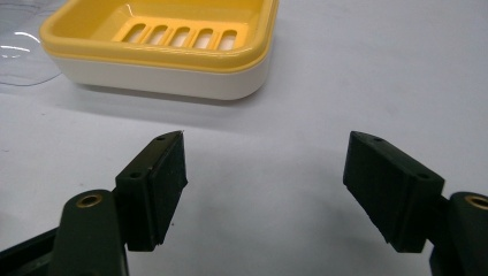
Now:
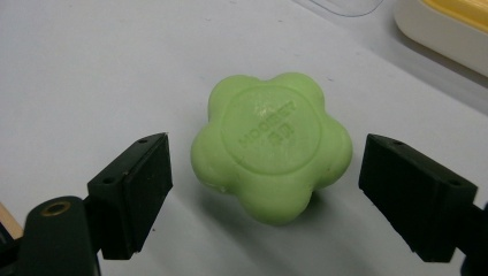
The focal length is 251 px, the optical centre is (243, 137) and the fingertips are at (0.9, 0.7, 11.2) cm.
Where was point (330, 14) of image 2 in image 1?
[17, 88]
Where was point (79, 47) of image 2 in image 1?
out of view
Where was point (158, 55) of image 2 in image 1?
out of view
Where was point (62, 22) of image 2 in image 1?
out of view
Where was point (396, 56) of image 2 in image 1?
[83, 103]
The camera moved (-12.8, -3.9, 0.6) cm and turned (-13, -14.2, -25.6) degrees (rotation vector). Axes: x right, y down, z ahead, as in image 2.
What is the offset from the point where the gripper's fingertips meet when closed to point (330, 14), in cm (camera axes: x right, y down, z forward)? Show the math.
In image 1: (17, 88)
Lens distortion: small
Corrected for the turn = (17, 88) rotated by (13, 14.2, 25.6) degrees = (143, -38)
Shift in x = 143 − 330 = -187 px
Pixels from centre = 143 − 243 = -100 px
Depth = (focal length × move right − pixels from centre × move ahead) ÷ shift = (251 × (-12.8) − (-100) × 0.6) ÷ (-187) = (-3212.8 − (-60)) ÷ (-187) = -3152.8 ÷ (-187) = 16.9 cm
Right of the camera = (x − centre x) × depth ÷ focal length = (330 − 243) × 16.9 ÷ 251 = 5.9 cm
Down from the camera = (y − centre y) × depth ÷ focal length = (14 − 137) × 16.9 ÷ 251 = -8.3 cm
Offset = (right, down, depth) − fingertips = (5.9, -8.3, 16.9) − (0.9, 0.7, 11.2) = (5.0, -9.0, 5.7) cm
Between the fingers? no
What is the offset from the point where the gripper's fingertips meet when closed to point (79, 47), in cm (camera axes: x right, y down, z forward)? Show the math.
In image 1: out of view, so can't triangulate
Depth ≈ 16.1 cm
Right of the camera = (x − centre x) × depth ÷ focal length = (79 − 243) × 16.1 ÷ 251 = -10.5 cm
Down from the camera = (y − centre y) × depth ÷ focal length = (47 − 137) × 16.1 ÷ 251 = -5.8 cm
Offset = (right, down, depth) − fingertips = (-10.5, -5.8, 16.1) − (0.9, 0.7, 11.2) = (-11.4, -6.5, 4.9) cm
Between the fingers? no
